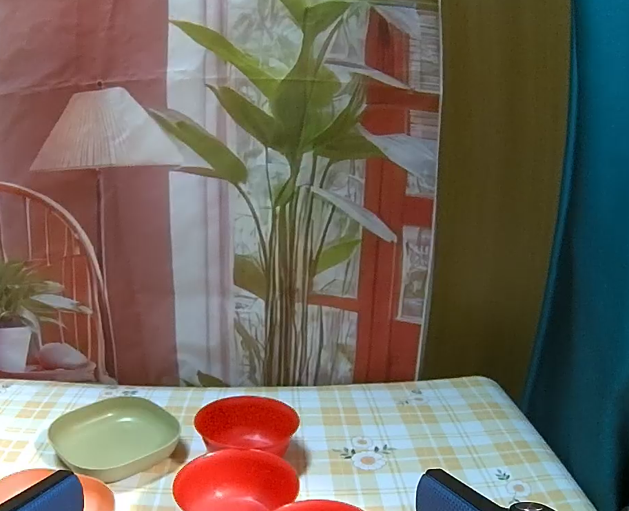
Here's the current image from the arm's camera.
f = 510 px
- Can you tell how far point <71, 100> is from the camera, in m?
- 0.686 m
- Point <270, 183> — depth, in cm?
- 73.8 cm
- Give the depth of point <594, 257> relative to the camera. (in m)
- 0.587 m
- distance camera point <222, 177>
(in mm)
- 732 mm
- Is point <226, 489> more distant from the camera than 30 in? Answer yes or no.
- no
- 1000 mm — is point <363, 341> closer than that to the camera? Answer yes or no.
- yes
